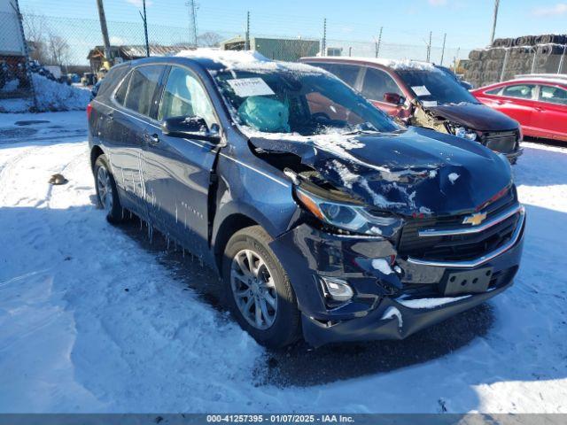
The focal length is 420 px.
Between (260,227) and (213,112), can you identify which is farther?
(213,112)

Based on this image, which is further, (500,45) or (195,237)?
(500,45)

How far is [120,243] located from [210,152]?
196 centimetres

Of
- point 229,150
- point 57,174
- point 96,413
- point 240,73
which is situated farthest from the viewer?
point 57,174

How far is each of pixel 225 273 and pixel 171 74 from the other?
1.89m

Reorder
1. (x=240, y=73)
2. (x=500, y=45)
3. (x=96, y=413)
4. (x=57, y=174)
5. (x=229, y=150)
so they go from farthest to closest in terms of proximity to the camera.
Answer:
(x=500, y=45) → (x=57, y=174) → (x=240, y=73) → (x=229, y=150) → (x=96, y=413)

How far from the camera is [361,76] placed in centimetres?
743

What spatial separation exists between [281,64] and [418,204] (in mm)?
2218

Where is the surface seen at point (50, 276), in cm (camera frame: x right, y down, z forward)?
(-204, 56, 367)

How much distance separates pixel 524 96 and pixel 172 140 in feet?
33.1

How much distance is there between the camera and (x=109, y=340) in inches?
112

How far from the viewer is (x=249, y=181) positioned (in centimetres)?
269

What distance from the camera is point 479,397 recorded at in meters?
2.43

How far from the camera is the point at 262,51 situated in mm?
21312

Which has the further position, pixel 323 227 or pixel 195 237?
pixel 195 237

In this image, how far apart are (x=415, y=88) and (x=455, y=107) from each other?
0.73m

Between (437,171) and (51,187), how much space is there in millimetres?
5679

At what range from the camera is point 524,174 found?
24.7 ft

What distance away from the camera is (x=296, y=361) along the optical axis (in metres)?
2.73

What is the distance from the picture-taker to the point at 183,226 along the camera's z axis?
3406mm

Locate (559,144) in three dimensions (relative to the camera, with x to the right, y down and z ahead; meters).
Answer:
(7.02, -1.73, 10.66)

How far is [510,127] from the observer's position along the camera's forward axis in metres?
6.68

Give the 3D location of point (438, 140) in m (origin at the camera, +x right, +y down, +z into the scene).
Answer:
(1.19, -0.55, 3.22)
